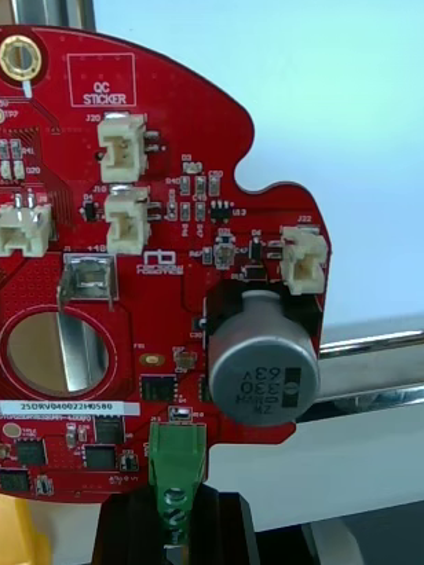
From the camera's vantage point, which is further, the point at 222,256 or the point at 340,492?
the point at 340,492

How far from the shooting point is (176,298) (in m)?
0.104

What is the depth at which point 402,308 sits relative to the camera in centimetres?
28.5

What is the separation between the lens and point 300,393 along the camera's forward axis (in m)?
0.095

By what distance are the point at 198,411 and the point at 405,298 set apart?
0.197 metres

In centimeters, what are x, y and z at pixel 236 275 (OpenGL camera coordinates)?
(0.4, 0.1, -10.3)

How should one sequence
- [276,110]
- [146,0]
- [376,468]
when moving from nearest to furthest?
[146,0] → [276,110] → [376,468]

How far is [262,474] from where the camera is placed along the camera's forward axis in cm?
30.7

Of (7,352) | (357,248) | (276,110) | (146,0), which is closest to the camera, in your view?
(7,352)

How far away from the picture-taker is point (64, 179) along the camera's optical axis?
0.306 ft

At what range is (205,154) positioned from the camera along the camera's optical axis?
93 millimetres

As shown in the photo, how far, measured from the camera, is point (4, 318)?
4.09 inches

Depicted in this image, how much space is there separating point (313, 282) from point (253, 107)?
152mm

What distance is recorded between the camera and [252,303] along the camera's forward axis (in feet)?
0.319

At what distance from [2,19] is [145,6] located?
0.055m

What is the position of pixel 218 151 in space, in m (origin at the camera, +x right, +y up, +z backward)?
(0.001, 0.023, -0.093)

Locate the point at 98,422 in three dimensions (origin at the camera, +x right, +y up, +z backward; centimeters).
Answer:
(-2.4, -3.0, -11.5)

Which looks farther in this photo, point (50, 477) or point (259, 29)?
point (259, 29)

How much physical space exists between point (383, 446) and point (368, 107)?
0.624 feet

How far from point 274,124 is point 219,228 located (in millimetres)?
149

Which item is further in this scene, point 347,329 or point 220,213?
point 347,329

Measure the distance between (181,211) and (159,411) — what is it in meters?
0.044

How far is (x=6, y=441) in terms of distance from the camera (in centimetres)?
11.6
